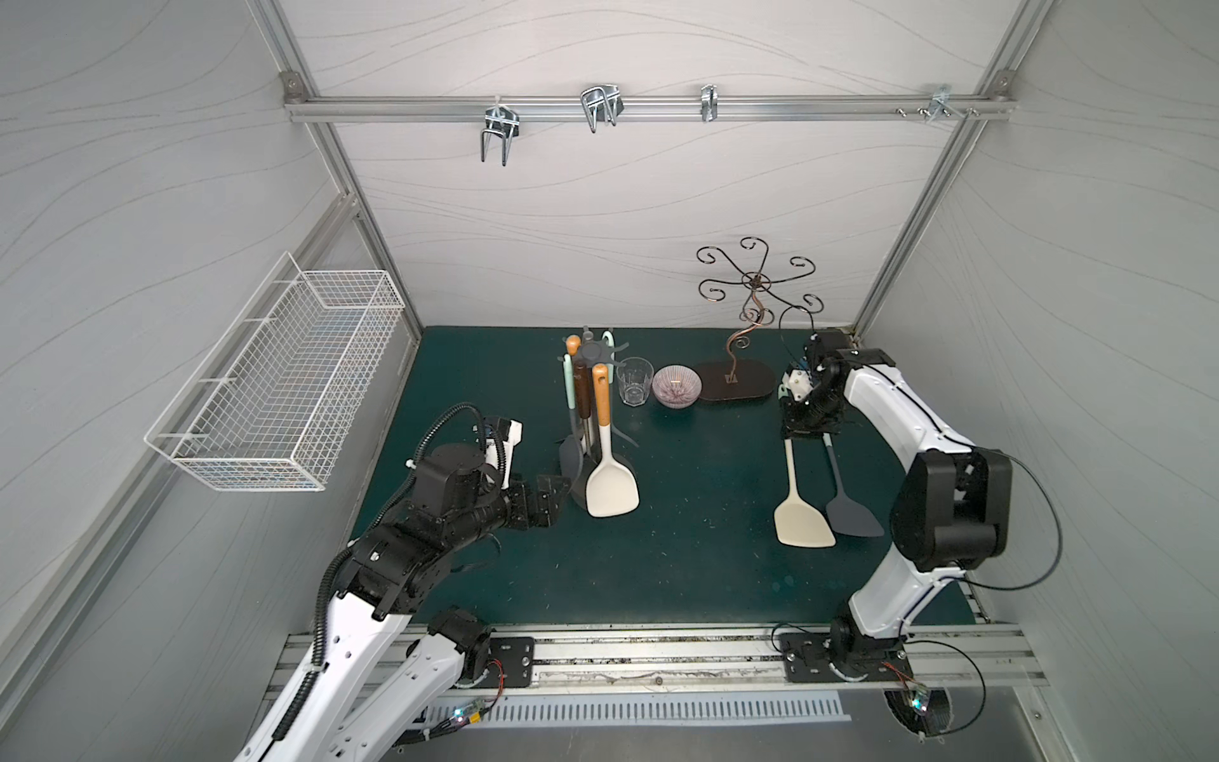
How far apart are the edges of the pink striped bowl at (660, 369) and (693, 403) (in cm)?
11.0
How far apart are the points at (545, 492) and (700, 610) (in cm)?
40.2
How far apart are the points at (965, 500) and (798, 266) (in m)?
0.516
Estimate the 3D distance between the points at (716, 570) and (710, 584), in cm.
2.7
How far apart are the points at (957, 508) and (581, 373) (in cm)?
45.2
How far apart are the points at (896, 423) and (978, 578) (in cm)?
57.6
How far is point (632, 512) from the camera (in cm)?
83.6
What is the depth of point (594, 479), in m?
0.805
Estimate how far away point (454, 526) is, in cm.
52.0
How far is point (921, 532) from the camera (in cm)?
49.1
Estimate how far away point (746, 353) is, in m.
1.017
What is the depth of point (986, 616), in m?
0.840
